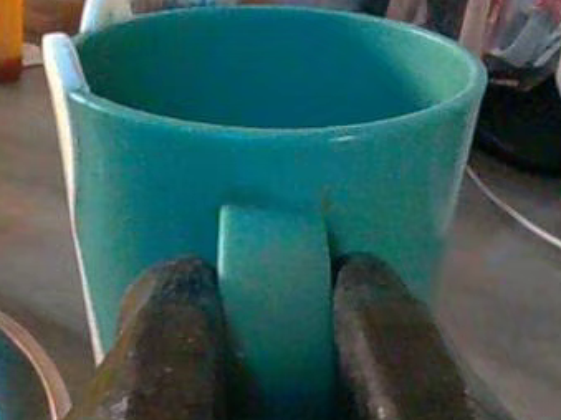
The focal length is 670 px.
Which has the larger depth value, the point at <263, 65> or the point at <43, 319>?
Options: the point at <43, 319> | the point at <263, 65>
the point at <43, 319>

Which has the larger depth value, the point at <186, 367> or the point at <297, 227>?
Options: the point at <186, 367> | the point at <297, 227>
the point at <297, 227>

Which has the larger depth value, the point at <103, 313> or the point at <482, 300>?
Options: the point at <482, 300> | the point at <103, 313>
the point at <482, 300>

